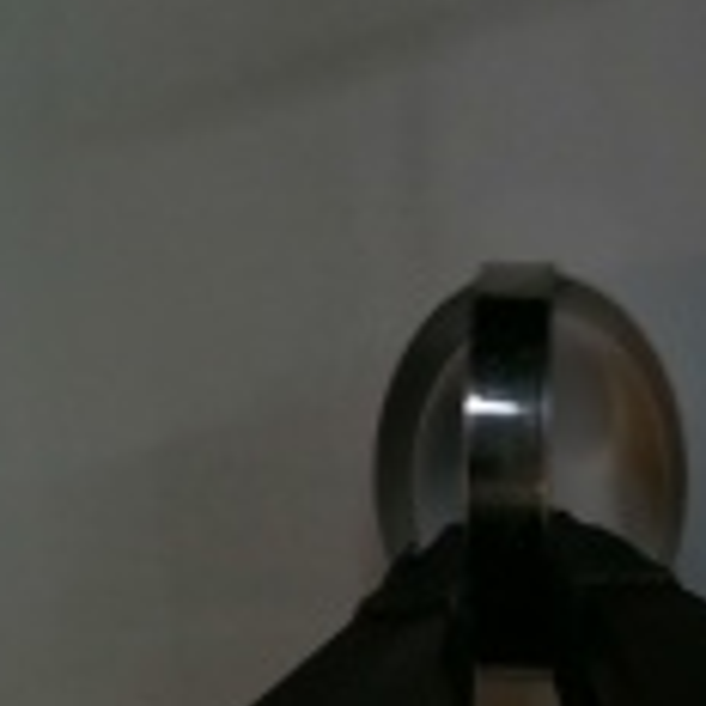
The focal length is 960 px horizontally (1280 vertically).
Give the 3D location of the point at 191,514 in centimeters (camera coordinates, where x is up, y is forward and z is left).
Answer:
(-2.8, 22.2, 3.7)

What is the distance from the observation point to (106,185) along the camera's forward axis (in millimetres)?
239

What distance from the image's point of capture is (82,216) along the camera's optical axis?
0.786 feet

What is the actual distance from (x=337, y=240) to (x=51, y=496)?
3.20 inches

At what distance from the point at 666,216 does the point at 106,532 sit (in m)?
0.138

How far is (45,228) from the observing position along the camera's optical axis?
0.241 meters

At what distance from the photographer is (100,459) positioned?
0.753 ft

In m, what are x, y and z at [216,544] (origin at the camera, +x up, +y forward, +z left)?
(-0.033, 0.220, 0.031)

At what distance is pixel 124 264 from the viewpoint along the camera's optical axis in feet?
0.772

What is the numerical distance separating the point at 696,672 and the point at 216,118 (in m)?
0.172

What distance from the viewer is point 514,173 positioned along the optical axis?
0.213 metres

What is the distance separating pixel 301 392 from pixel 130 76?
0.073 meters

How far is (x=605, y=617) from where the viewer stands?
0.105 metres

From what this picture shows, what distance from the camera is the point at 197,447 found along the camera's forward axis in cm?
22.4
